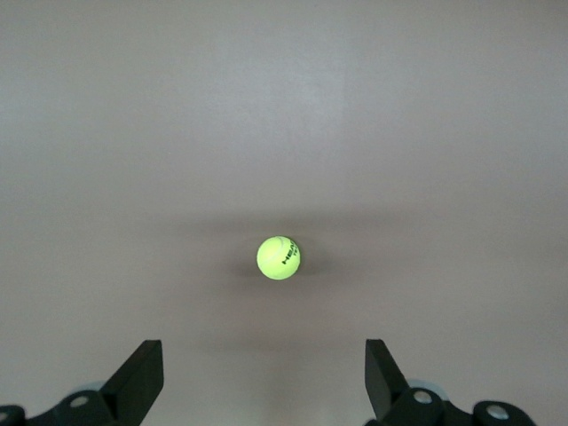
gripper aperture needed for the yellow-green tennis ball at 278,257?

about 0.064 metres

